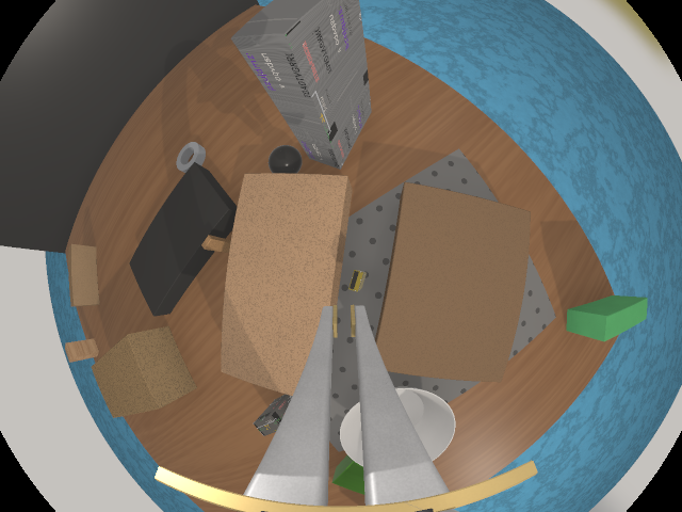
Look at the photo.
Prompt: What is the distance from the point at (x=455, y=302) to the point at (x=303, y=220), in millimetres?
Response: 172

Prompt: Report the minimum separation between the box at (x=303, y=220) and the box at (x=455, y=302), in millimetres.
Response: 49

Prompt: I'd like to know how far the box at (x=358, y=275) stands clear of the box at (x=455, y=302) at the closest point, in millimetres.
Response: 24

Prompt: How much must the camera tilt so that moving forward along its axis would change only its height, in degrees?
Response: 10

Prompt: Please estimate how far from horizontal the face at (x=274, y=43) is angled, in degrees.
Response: 90

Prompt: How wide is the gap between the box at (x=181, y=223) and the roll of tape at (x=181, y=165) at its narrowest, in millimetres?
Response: 24

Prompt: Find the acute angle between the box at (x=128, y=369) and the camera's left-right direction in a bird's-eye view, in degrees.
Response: 28

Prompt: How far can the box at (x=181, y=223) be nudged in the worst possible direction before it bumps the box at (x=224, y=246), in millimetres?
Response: 10

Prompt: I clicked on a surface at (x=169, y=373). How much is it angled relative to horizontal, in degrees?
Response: 90

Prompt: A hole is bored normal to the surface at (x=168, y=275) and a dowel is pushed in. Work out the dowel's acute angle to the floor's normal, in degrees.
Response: 0

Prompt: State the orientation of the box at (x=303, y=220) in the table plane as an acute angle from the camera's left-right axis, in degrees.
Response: 82

